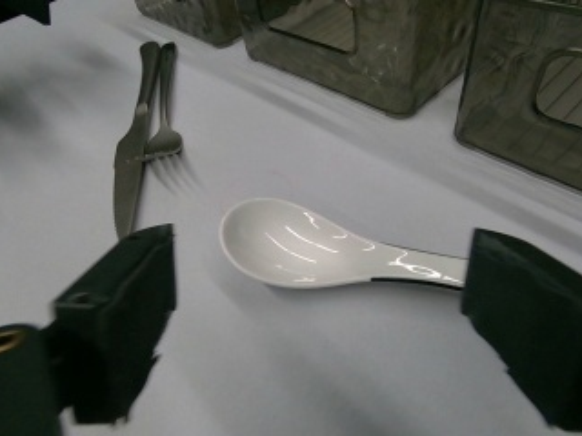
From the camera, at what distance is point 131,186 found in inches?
8.87

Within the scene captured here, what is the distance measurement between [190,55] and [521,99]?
0.822 feet

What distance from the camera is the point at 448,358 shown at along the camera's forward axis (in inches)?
5.62

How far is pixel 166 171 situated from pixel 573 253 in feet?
0.68

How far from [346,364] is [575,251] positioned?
0.10 m

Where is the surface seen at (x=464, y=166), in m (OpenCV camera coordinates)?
(0.087, -0.026, 0.200)

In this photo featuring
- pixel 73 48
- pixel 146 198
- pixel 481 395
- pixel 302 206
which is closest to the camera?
pixel 481 395

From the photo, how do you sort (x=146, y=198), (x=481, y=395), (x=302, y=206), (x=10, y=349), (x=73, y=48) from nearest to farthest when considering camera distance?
(x=10, y=349)
(x=481, y=395)
(x=302, y=206)
(x=146, y=198)
(x=73, y=48)

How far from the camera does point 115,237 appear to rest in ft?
0.68

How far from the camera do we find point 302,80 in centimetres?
27.2

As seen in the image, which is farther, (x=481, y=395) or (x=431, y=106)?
(x=431, y=106)

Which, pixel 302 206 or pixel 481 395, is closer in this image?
pixel 481 395

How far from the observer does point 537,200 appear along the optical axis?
0.18m

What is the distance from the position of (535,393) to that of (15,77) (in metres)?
0.44

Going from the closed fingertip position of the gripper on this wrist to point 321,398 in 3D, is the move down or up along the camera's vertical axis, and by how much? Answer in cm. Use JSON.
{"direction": "down", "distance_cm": 5.6}

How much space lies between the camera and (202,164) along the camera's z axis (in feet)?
0.76

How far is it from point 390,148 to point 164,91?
17.1 cm

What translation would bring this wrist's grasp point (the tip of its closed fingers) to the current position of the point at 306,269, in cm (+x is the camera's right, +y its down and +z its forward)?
(0.1, 1.4, 5.9)

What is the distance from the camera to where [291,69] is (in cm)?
27.4

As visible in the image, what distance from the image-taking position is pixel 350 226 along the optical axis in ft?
0.61

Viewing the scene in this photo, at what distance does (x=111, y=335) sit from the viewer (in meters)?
0.06

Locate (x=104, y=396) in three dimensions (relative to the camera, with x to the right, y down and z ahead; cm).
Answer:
(-3.0, 2.9, 6.3)

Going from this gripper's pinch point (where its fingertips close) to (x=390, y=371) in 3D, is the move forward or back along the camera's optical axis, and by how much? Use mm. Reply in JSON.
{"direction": "forward", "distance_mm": 31}

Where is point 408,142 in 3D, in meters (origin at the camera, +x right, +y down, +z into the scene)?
(0.064, -0.041, 0.217)

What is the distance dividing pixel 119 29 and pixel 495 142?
359 millimetres

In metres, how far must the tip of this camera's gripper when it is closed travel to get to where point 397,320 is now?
0.06

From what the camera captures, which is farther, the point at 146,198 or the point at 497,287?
the point at 146,198
